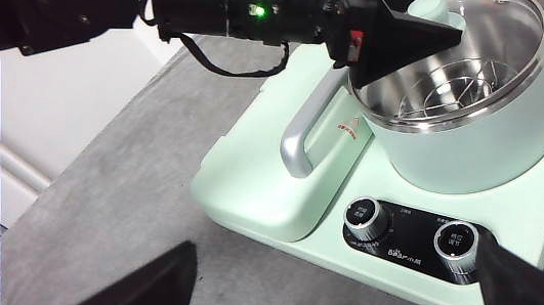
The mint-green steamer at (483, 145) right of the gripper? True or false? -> True
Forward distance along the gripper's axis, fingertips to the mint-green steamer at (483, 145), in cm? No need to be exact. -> 21 centimeters
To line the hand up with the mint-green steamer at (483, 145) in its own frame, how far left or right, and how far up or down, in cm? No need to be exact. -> Right: 11 centimeters, down: 5 centimeters
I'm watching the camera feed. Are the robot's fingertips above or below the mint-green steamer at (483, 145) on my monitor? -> Below
